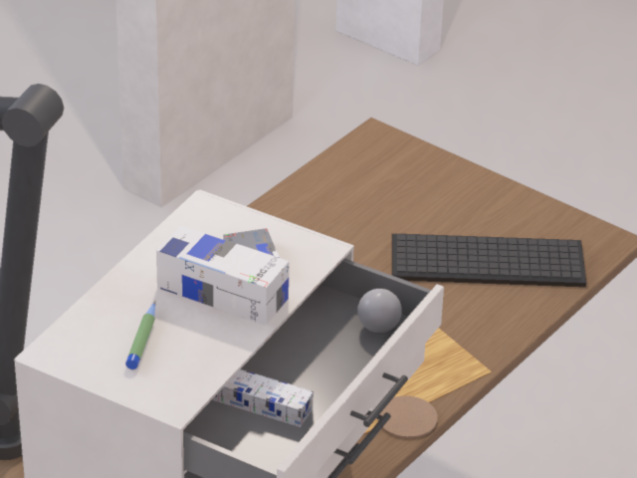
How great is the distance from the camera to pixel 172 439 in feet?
9.436

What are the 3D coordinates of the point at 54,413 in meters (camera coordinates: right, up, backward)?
(-0.380, -0.251, -2.983)

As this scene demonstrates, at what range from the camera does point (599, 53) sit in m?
6.142

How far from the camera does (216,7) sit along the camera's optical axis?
209.29 inches

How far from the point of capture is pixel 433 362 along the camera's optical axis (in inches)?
143.23

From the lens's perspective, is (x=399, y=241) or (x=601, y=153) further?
(x=601, y=153)

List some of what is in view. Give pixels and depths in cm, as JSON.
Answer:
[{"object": "keyboard", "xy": [488, 260], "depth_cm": 385.9}, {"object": "coaster", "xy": [409, 417], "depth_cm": 351.6}]

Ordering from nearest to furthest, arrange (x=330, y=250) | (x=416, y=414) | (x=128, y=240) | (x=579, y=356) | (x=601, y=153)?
(x=330, y=250) < (x=416, y=414) < (x=579, y=356) < (x=128, y=240) < (x=601, y=153)

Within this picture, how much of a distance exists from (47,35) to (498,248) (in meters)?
2.607

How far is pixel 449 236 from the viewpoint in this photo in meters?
3.910

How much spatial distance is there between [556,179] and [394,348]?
266.2 centimetres

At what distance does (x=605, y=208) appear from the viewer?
551.8cm

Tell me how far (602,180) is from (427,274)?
1901mm

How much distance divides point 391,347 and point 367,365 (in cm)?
5.6

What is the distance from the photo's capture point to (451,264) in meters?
3.841

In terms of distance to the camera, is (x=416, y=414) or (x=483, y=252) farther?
(x=483, y=252)

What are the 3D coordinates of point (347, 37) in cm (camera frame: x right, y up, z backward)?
(8.7, 60.0, -618.1)

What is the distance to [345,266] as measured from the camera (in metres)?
3.205
